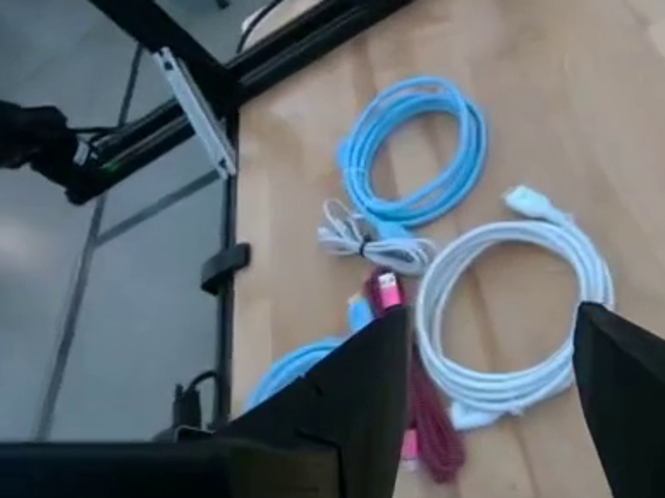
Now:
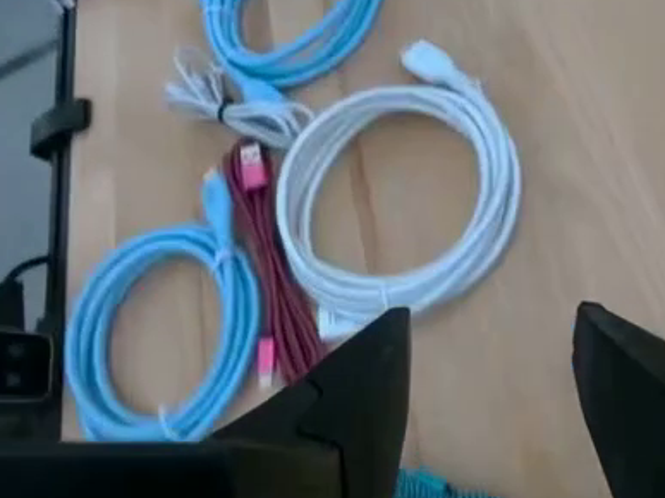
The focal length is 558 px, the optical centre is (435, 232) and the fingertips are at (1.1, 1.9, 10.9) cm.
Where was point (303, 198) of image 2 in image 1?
[433, 313]
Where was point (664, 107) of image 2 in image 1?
out of view
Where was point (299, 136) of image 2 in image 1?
[428, 264]
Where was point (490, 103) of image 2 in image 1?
[582, 231]
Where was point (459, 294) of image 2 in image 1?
[569, 386]
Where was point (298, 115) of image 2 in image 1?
[425, 248]
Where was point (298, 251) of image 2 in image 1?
[432, 353]
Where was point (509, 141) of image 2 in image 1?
[602, 260]
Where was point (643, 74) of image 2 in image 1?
out of view
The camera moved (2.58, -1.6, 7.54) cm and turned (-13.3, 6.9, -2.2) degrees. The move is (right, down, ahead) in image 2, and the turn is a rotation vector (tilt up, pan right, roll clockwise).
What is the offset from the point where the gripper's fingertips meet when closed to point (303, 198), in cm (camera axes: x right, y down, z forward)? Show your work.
Match in image 1: (433, 313)
Lens distortion: small
With the camera's turn undone = (433, 313) rotated by (13.3, -6.9, 2.2) degrees = (365, 181)
Parallax in x = 365 - 303 = 62 px
Pixels from centre = 365 - 435 = -70 px
Depth = (focal length · move right - pixels from centre · move ahead) / parallax = (558 · 2.58 - (-70) · 7.54) / 62 = (1439.64 - (-527.8)) / 62 = 1967.44 / 62 = 31.7 cm
Right of the camera = (x - centre x) · depth / focal length = (303 - 435) · 31.7 / 558 = -7.5 cm
Down from the camera = (y - centre y) · depth / focal length = (198 - 232) · 31.7 / 558 = -1.9 cm
Offset = (right, down, depth) - fingertips = (-7.5, -1.9, 31.7) - (1.1, 1.9, 10.9) = (-8.6, -3.8, 20.8) cm
Would closing now pinch that exact spot? no
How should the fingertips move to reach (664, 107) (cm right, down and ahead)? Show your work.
Match in image 1: out of view, so can't triangulate
Depth ≈ 26.9 cm
Right of the camera = (x - centre x) · depth / focal length = (664 - 435) · 26.9 / 558 = 11.0 cm
Down from the camera = (y - centre y) · depth / focal length = (107 - 232) · 26.9 / 558 = -6.0 cm
Offset = (right, down, depth) - fingertips = (11.0, -6.0, 26.9) - (1.1, 1.9, 10.9) = (9.9, -7.9, 16.0) cm
Would closing now pinch that exact spot? no
